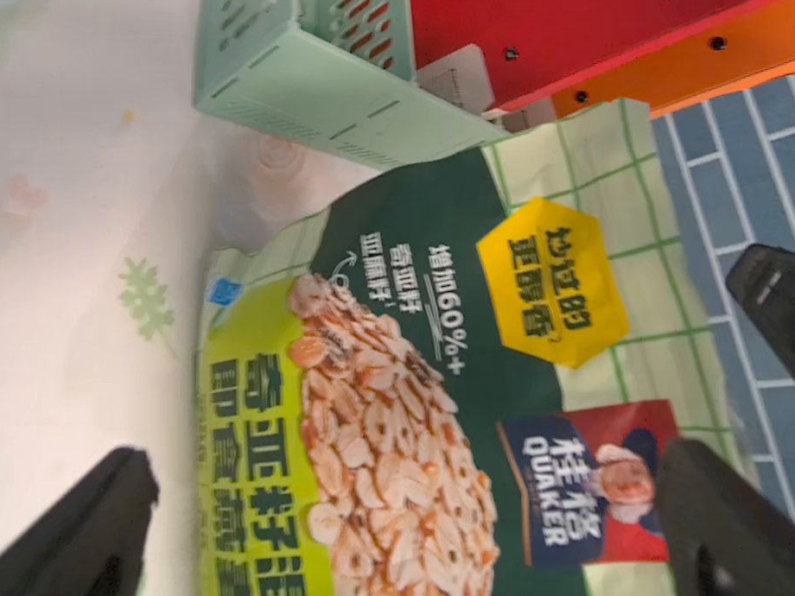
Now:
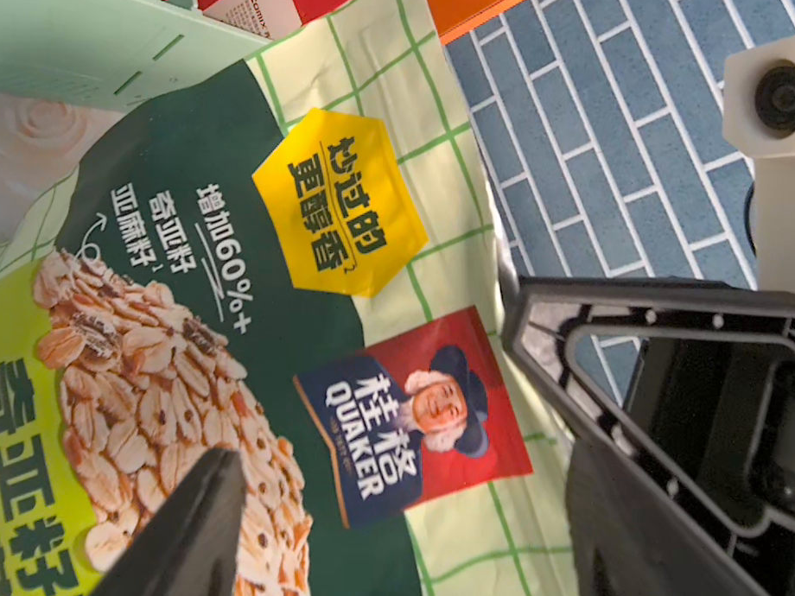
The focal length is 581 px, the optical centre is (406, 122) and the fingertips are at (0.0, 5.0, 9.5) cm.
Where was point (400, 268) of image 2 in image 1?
[603, 350]
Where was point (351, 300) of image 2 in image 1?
[554, 367]
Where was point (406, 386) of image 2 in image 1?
[598, 455]
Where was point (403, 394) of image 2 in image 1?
[595, 461]
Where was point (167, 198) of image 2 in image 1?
[405, 249]
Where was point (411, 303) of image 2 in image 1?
[610, 383]
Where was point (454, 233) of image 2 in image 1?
[657, 330]
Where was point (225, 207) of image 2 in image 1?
[451, 266]
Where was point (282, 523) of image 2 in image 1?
[471, 546]
